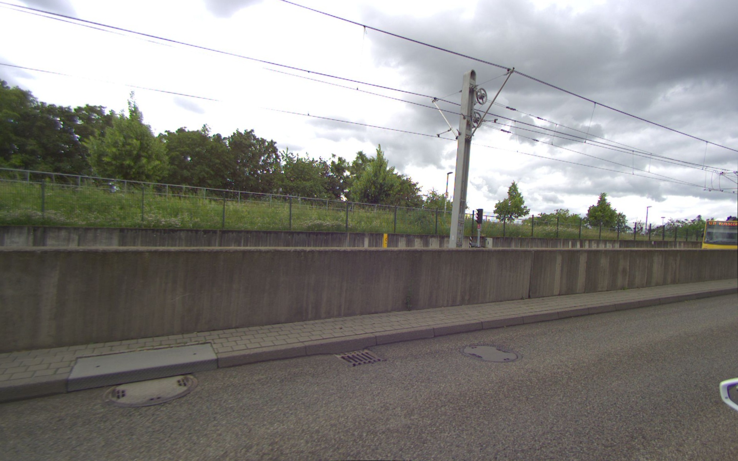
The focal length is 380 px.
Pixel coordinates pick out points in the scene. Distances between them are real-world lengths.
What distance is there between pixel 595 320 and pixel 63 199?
15271 millimetres

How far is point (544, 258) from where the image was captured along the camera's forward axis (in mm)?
8436

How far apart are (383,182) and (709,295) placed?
18.4 meters

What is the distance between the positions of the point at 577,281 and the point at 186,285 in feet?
28.1

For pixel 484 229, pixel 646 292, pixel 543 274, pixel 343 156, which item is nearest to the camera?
pixel 543 274

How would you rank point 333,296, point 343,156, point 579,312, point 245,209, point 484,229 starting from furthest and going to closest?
1. point 343,156
2. point 484,229
3. point 245,209
4. point 579,312
5. point 333,296

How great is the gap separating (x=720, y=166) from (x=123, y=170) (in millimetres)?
40671

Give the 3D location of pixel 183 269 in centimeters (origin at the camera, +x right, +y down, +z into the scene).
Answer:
(-235, 44, 472)

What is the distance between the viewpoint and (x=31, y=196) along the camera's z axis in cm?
1212

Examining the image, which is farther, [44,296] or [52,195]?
[52,195]

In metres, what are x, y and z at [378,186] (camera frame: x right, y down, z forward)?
(0.49, -3.15, 26.37)

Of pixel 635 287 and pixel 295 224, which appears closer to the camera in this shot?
pixel 635 287

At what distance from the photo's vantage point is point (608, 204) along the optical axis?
4187cm

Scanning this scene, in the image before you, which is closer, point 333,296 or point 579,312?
point 333,296

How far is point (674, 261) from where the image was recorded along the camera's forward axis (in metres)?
11.8

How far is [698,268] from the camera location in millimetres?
12749

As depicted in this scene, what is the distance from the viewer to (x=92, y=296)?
14.0 feet

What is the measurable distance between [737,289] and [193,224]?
689 inches

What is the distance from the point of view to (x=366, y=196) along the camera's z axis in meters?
26.4

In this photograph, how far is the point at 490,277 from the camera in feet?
24.9

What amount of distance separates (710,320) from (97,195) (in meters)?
16.8

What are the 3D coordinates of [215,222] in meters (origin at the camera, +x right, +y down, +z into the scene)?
(-5.63, -0.38, 13.65)

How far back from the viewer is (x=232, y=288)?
199 inches
